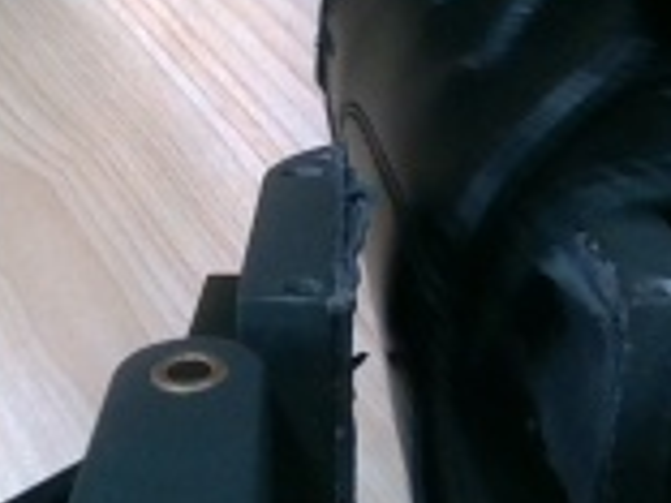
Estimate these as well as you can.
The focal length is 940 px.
Q1. Estimate depth: the spot at pixel (88, 101). Say it as you would aloud.
A1. twenty-five centimetres

Q2. Estimate depth: the spot at pixel (221, 401). Say it as you would aloud.
A2. seven centimetres

Q3. Estimate depth: the spot at pixel (440, 423). Say it as you would aloud.
A3. ten centimetres

Q4. Estimate depth: the spot at pixel (156, 113). Say it as you would aloud.
A4. twenty-four centimetres

Q5. Estimate depth: the spot at pixel (341, 298). Say it as you would aloud.
A5. eight centimetres

Q6. Estimate depth: the spot at pixel (483, 6). Say it as you would aloud.
A6. eleven centimetres

Q7. What's the range from the camera to the spot at pixel (470, 109)? Say it as you would aloud.
A7. ten centimetres

